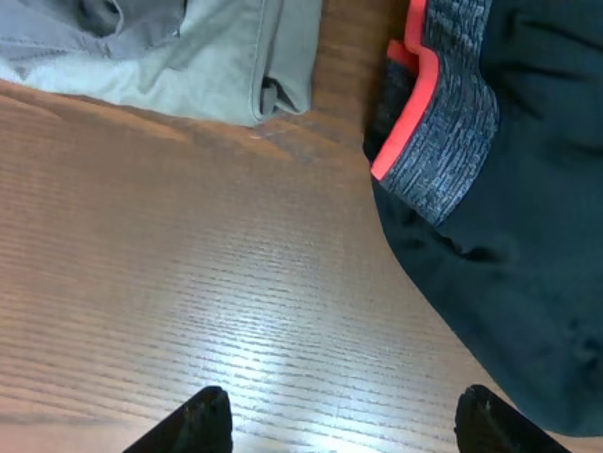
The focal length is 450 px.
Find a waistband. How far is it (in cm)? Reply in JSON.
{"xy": [440, 139], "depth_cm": 23.2}
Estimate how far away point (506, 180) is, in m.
0.271
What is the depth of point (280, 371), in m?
0.290
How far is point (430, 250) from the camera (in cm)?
28.0
